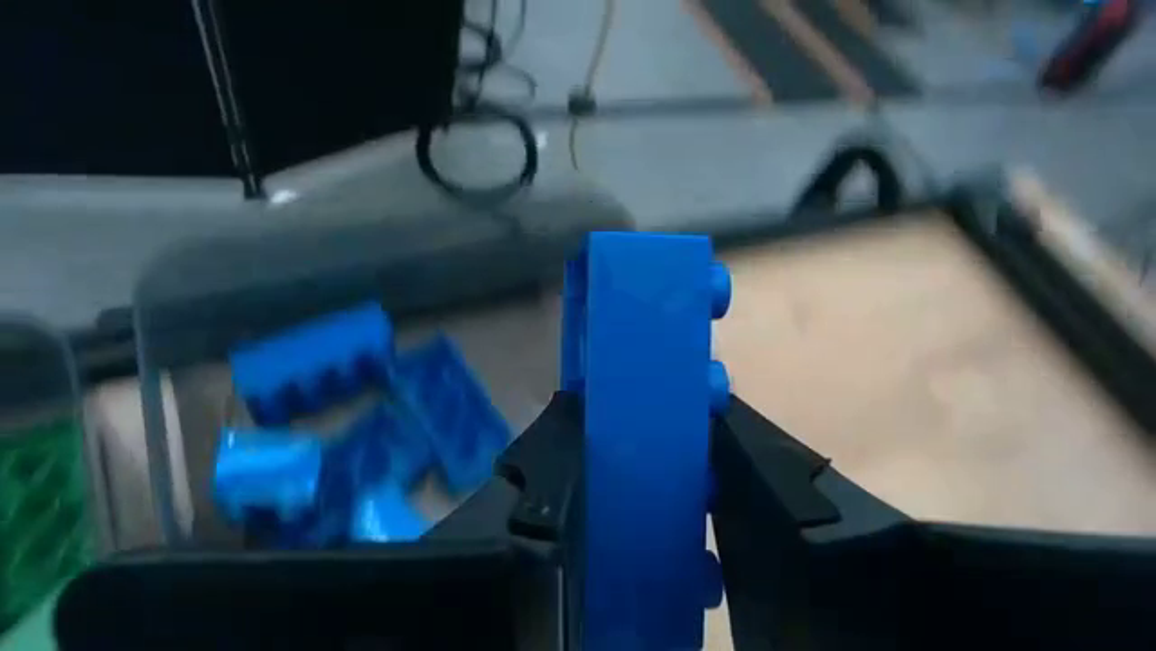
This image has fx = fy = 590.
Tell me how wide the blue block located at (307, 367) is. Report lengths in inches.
Best guess: 1.4 in.
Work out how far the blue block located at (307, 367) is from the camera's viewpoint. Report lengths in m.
About 0.239 m.
